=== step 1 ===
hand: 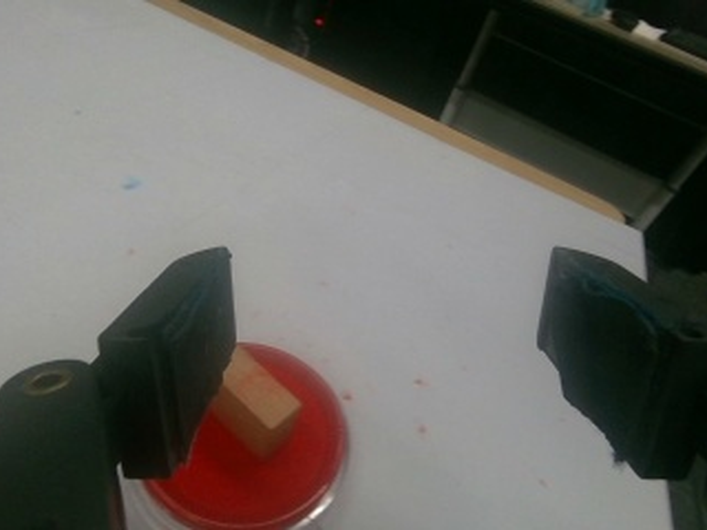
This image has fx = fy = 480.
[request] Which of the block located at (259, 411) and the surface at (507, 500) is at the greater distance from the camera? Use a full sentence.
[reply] Between the block located at (259, 411) and the surface at (507, 500), the one lying at greater depth is the surface at (507, 500).
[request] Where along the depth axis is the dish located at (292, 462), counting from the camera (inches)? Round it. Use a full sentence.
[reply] The dish located at (292, 462) sits 7 inches from the camera.
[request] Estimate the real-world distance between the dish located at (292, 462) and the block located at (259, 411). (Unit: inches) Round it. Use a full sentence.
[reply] The real-world distance between the dish located at (292, 462) and the block located at (259, 411) is approximately 1 inch.
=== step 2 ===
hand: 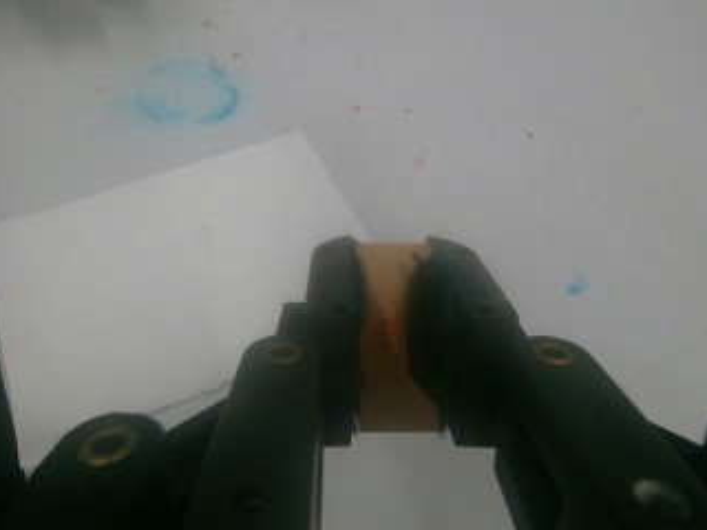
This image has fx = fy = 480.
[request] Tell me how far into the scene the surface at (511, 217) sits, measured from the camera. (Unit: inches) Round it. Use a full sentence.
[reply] From the lens, the surface at (511, 217) is about 9 inches away.
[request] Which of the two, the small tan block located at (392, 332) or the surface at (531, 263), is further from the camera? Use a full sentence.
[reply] Comparing the small tan block located at (392, 332) with the surface at (531, 263), the object at greater depth is the surface at (531, 263).
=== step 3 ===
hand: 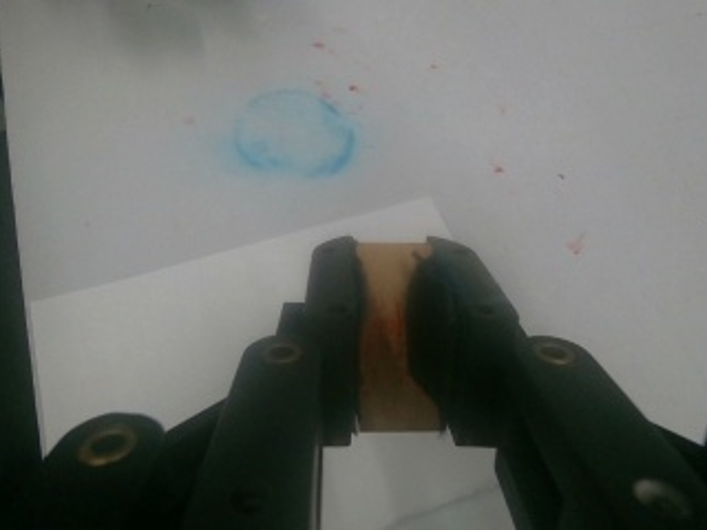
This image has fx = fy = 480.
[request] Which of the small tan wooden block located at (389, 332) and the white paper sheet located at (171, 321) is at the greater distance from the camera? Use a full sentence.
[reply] Between the small tan wooden block located at (389, 332) and the white paper sheet located at (171, 321), the more distant from the lens is the white paper sheet.
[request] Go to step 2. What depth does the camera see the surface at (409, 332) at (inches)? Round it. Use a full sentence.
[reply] From the lens, the surface at (409, 332) is about 4 inches away.
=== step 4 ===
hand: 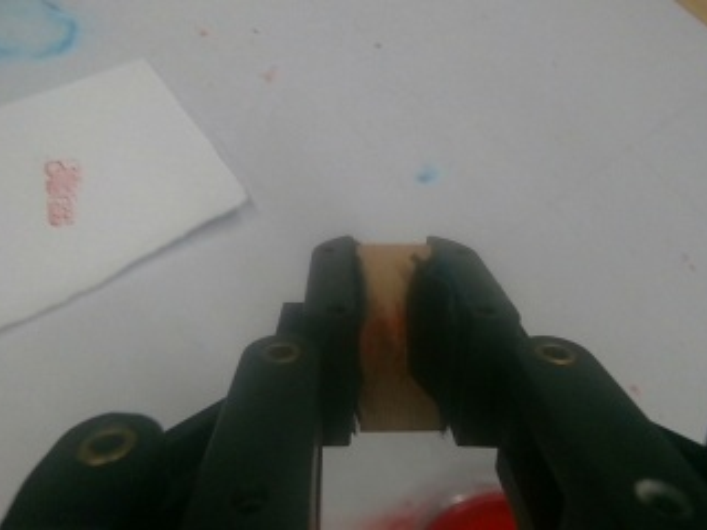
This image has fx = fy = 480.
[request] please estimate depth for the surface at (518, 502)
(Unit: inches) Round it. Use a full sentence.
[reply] From the look of it, the surface at (518, 502) is 3 inches from the camera.
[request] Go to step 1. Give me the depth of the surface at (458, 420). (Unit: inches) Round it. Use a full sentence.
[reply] The surface at (458, 420) sits 9 inches from the camera.
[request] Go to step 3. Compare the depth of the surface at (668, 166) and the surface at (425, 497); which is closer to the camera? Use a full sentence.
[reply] Comparing the surface at (668, 166) and the surface at (425, 497), the smaller distance from the camera belongs to the surface at (425, 497).
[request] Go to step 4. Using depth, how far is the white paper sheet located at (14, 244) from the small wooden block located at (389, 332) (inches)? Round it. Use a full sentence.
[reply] Measured in 3D, the distance from the white paper sheet located at (14, 244) to the small wooden block located at (389, 332) is 6 inches.
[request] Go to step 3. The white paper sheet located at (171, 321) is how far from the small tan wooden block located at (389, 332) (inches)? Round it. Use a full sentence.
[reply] distance from the small tan wooden block located at (389, 332) to the white paper sheet located at (171, 321) is roughly 4 inches
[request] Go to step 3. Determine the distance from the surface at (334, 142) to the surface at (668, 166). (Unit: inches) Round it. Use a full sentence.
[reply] From the surface at (334, 142) to the surface at (668, 166) it is 6 inches.
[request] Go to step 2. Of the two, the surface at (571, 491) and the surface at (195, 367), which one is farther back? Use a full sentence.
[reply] Comparing the surface at (571, 491) with the surface at (195, 367), the object at greater depth is the surface at (195, 367).
